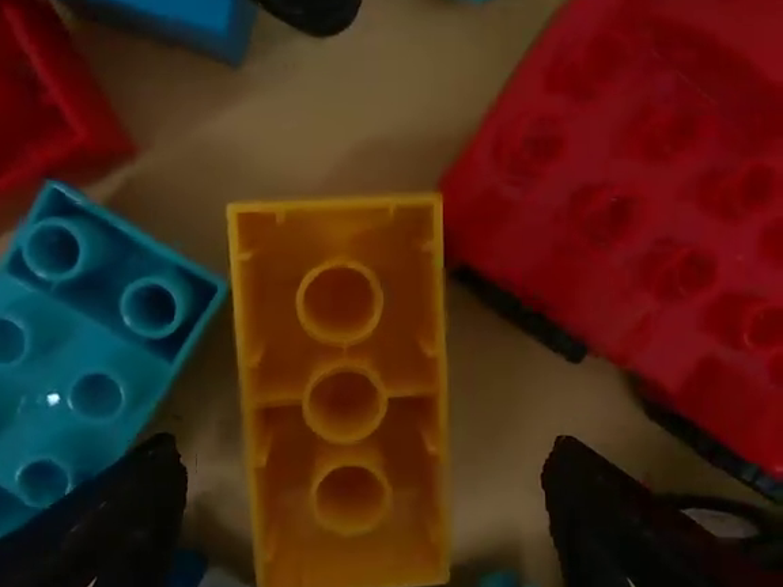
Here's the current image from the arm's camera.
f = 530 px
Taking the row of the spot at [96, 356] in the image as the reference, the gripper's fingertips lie below it.
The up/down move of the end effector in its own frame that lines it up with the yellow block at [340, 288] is 3 cm up.
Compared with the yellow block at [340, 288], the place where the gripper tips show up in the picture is lower.
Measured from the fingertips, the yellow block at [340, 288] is 3 cm away.
